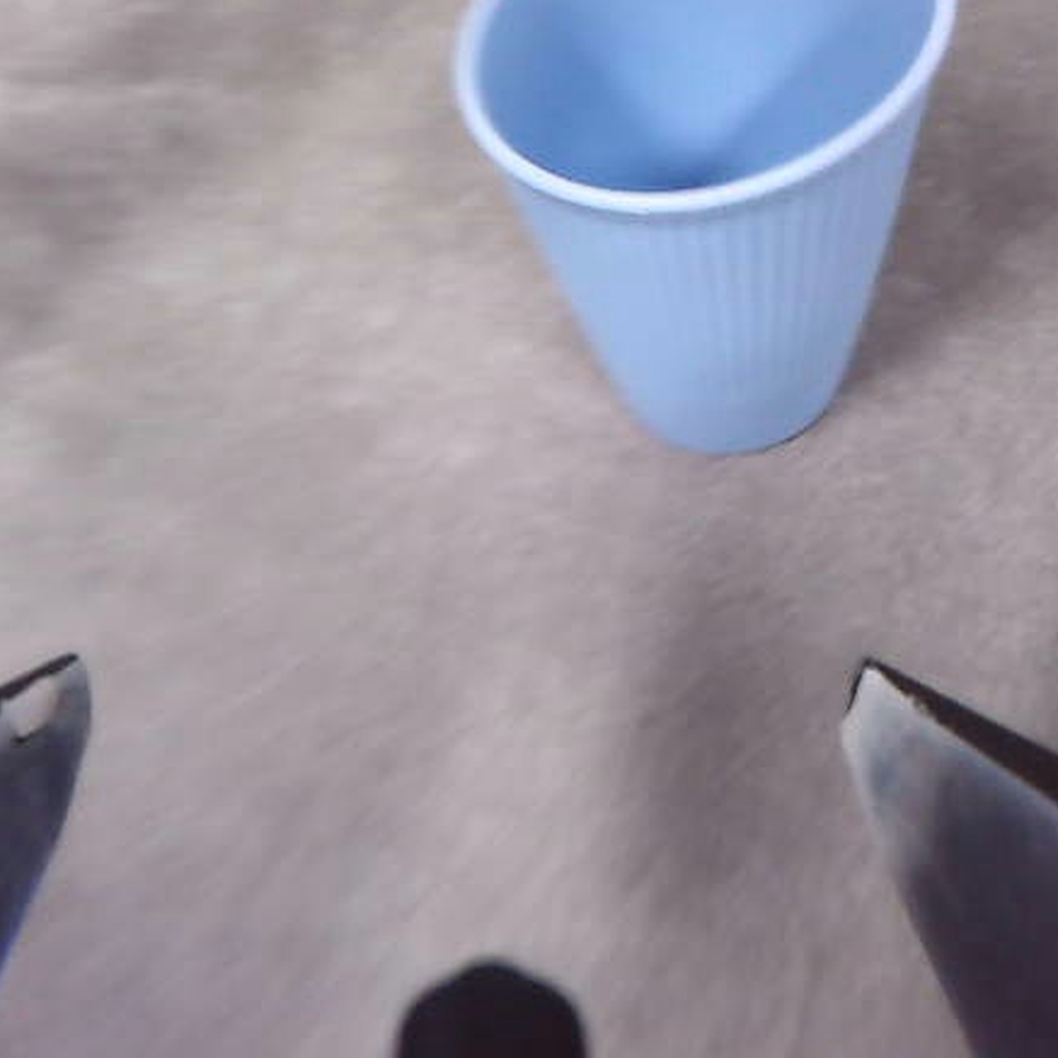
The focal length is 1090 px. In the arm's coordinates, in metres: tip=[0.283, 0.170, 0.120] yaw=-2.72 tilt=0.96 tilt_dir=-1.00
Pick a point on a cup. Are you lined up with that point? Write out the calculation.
Cup: at (720, 214)
Where the gripper would land if lowered vertically: (584, 891)
Gap right in the picture ~ 0.039 m
Gap up in the picture ~ 0.077 m
Picture right, in the arm's axes = (cos(yaw), sin(yaw)) = (cos(-2.72), sin(-2.72)) = (-0.912, -0.409)
Picture up, in the arm's axes = (-sin(yaw), cos(yaw)) = (0.409, -0.912)
Move = gap right * picture right + gap up * picture up = 0.039 * (-0.912, -0.409) + 0.077 * (0.409, -0.912) = (-0.004, -0.086) m
New position = tip + move = (0.283, 0.170) + (-0.004, -0.086) = (0.279, 0.084) m
Distance to move = sqrt((-0.004)**2 + (-0.086)**2) = 0.086 m
Lined up (within 0.02 m)? 0.086 >= 0.02, so no
